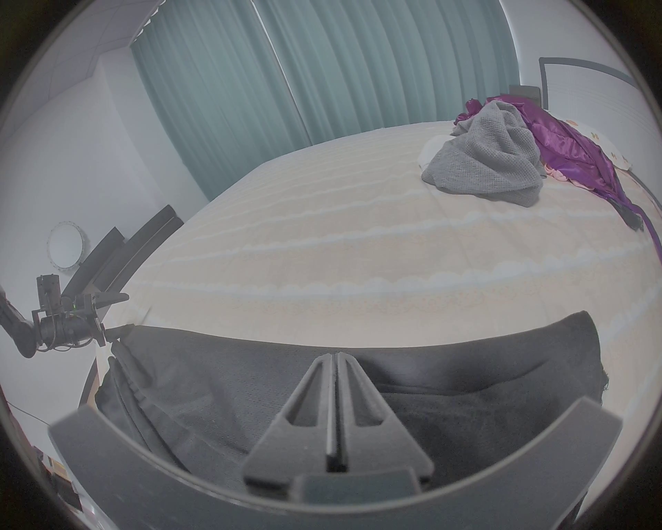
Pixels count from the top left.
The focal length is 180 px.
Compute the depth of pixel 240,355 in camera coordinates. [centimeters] ~13.2 cm
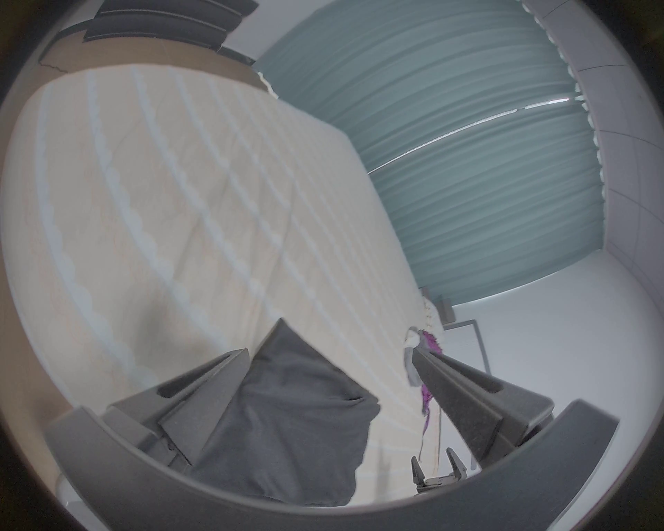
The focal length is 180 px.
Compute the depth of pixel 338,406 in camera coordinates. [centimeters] ~23.6 cm
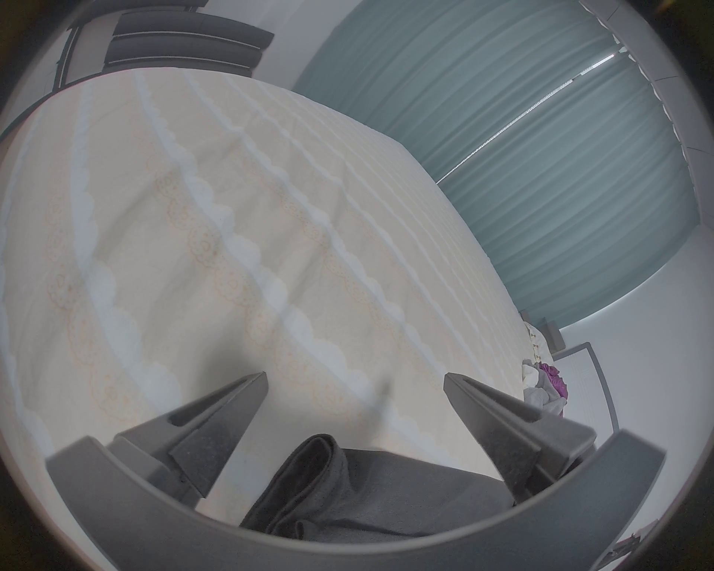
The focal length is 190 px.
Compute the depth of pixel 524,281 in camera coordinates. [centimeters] ~125.3 cm
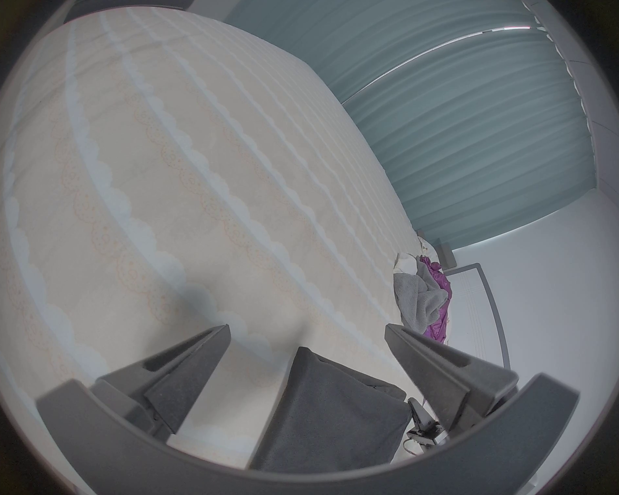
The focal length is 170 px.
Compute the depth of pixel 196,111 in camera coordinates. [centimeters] ~12.7 cm
